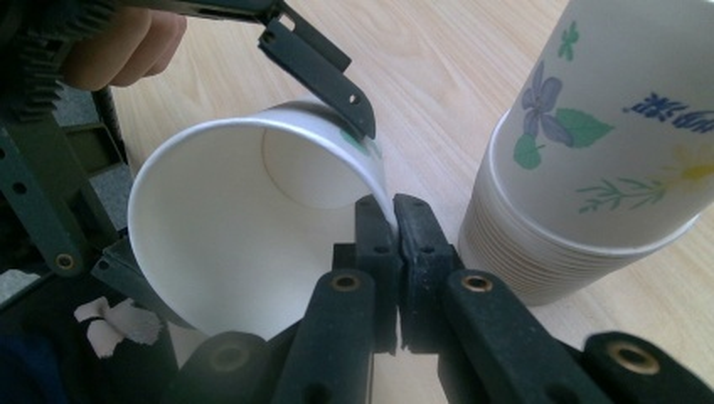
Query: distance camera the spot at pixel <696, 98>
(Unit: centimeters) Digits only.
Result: 7.0
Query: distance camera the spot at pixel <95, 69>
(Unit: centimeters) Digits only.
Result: 12.3
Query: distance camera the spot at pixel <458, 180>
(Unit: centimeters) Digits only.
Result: 24.9
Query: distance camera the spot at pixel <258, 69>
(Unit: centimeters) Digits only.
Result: 32.3
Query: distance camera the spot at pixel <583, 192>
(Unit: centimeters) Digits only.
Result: 10.3
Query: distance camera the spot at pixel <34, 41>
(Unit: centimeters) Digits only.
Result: 10.0
